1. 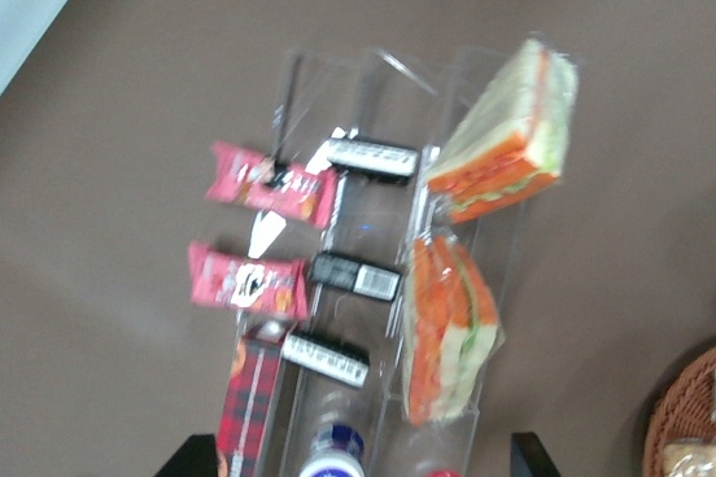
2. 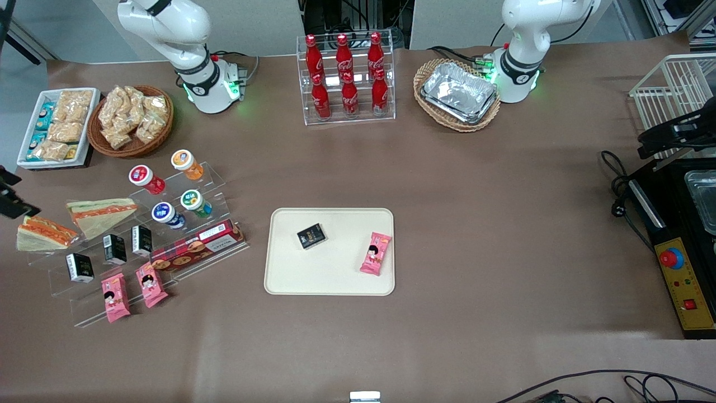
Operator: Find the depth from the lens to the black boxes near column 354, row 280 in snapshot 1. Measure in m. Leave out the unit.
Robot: 0.411
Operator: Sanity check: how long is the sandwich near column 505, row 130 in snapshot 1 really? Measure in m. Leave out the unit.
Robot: 0.152
